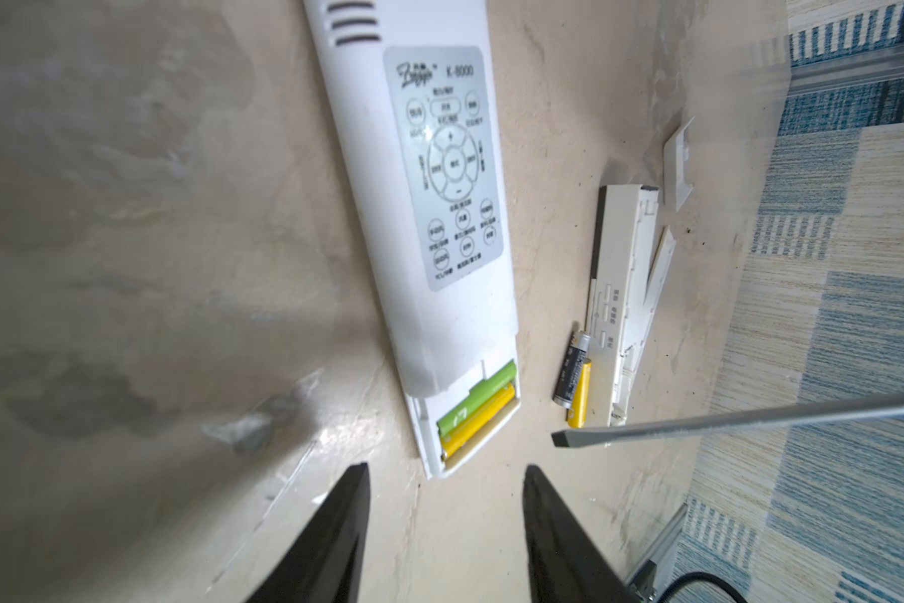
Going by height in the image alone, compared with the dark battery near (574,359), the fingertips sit lower.
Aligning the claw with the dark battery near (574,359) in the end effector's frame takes 79 millimetres to the right and 34 millimetres down.
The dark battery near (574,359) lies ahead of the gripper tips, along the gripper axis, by 98 millimetres.
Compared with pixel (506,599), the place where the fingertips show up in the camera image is higher.
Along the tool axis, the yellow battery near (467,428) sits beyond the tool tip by 34 millimetres.
